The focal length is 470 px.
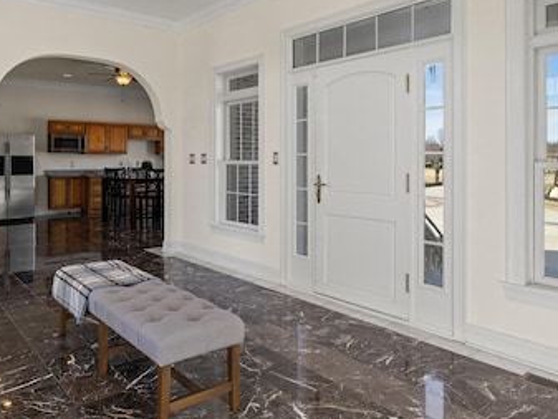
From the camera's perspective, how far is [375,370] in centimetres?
298

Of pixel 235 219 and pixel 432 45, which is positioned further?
pixel 235 219

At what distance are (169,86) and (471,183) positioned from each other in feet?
13.5

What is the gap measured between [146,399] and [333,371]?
1.10 meters

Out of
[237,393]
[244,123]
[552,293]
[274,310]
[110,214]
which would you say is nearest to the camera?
[237,393]

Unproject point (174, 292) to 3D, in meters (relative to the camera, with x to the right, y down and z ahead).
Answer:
(-0.64, 0.49, 2.84)

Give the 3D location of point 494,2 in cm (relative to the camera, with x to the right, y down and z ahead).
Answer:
(139, -136, 305)

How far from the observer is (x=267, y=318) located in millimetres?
3859

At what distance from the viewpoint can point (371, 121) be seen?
152 inches

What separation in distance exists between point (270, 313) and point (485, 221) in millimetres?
1793

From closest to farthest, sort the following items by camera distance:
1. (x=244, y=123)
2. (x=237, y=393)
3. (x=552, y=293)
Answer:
(x=237, y=393) < (x=552, y=293) < (x=244, y=123)

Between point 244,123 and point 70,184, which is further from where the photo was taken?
point 70,184

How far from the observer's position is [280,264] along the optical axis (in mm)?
4815

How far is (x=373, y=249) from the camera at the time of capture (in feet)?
13.0

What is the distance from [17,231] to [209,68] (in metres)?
4.80

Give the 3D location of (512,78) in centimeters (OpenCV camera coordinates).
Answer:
(146, -84, 302)

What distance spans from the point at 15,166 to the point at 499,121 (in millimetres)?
8700

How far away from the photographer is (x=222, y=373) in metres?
2.87

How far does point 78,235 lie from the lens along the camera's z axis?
742cm

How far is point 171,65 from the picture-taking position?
597 centimetres

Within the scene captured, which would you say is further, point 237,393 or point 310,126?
point 310,126

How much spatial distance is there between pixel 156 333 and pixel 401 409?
1.30 metres

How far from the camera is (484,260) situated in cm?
329
